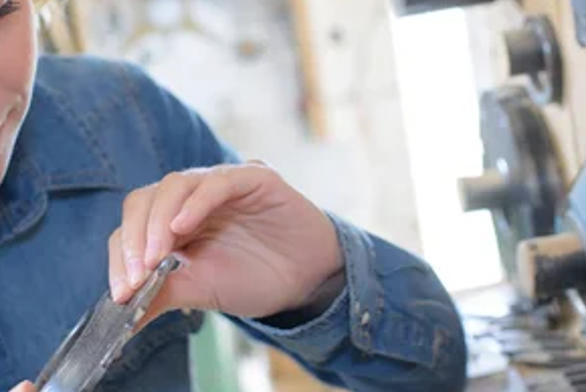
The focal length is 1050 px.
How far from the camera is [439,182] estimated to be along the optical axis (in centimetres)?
204

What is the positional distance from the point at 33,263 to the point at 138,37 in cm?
151

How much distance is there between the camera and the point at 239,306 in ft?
2.42

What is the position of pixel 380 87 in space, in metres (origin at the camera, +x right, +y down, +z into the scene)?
(0.18, -0.22, 2.17)

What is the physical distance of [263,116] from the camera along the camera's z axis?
2.33 metres

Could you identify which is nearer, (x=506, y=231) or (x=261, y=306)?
(x=261, y=306)

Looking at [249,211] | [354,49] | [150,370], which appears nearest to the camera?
[249,211]

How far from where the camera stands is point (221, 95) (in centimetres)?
233

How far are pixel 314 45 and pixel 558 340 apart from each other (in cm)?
145

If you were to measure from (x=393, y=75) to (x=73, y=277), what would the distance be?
1.41 meters

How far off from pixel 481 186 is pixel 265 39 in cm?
149

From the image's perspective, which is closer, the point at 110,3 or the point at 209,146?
the point at 209,146

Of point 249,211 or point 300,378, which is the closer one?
point 249,211

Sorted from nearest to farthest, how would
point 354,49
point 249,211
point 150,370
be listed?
point 249,211 < point 150,370 < point 354,49

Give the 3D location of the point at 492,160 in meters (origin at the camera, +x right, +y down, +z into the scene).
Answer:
(0.17, -0.03, 0.92)

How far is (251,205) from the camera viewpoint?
2.35 ft

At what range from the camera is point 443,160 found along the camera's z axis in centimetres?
205

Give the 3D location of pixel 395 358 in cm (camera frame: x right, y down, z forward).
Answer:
(7, 12, 77)

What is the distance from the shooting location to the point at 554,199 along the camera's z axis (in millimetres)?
847

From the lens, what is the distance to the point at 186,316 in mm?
874

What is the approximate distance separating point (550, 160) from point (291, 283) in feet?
0.81

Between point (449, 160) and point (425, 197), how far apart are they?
0.09 meters

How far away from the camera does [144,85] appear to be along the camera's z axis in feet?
2.95
